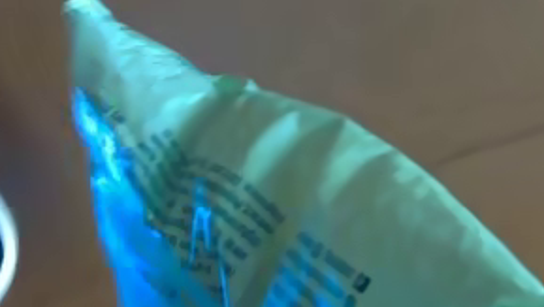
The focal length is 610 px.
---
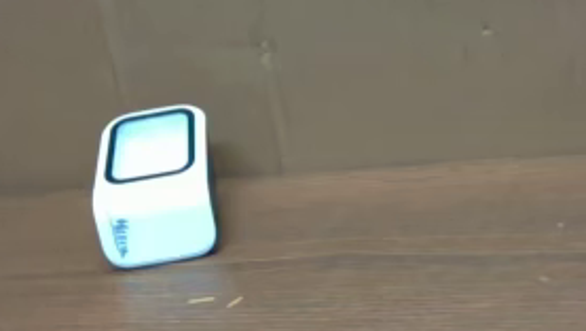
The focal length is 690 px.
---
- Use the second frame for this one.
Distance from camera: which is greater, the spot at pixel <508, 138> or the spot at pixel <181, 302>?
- The spot at pixel <508, 138>
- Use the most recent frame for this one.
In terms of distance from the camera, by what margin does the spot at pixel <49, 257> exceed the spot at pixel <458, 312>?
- About 16.1 centimetres
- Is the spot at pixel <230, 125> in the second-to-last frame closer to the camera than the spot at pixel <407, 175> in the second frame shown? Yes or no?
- Yes
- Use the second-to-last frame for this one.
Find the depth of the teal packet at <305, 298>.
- About 7.8 centimetres
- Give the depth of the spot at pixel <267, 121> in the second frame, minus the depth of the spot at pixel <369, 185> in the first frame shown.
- 57.9 centimetres
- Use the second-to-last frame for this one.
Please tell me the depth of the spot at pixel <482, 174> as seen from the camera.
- About 25.2 centimetres
